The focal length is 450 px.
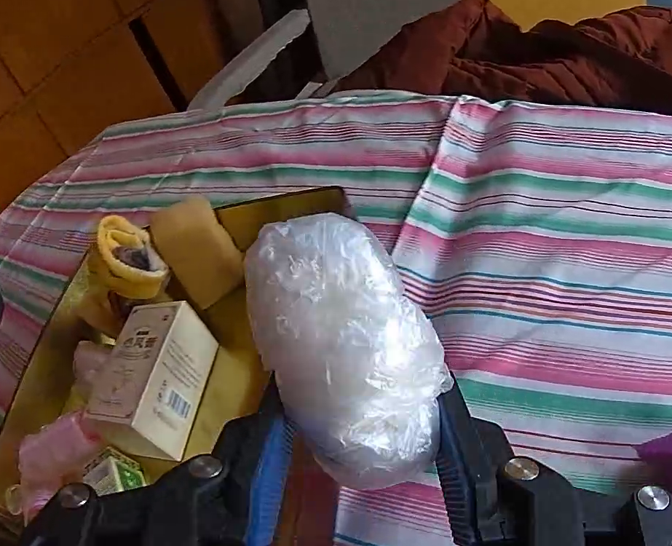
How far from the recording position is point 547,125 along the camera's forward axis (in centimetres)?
36.0

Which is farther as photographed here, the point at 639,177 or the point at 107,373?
the point at 639,177

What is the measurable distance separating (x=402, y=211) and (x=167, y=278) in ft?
0.62

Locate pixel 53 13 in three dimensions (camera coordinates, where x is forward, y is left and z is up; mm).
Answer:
(812, 715, 637)

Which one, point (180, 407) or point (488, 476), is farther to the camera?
point (180, 407)

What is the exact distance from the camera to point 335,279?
101mm

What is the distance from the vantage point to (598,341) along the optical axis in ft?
0.74

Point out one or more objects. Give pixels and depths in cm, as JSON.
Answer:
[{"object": "brown garment", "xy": [603, 54], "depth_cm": 40.0}, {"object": "striped cloth", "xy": [618, 229], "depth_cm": 26.8}, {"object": "white box", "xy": [156, 375], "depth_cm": 25.8}]

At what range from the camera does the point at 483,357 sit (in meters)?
0.24

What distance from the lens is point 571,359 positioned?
0.22m

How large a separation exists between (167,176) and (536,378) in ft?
1.62

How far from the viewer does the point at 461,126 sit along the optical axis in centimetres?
39.8

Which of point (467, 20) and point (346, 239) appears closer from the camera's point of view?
point (346, 239)

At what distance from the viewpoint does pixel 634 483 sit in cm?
16.9

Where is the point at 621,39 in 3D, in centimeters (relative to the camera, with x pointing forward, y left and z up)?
(39.2, -32.9, 27.3)

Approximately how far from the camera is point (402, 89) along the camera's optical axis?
535mm

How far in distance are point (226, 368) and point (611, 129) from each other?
38.1 centimetres

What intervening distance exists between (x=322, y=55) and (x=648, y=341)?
100.6 cm
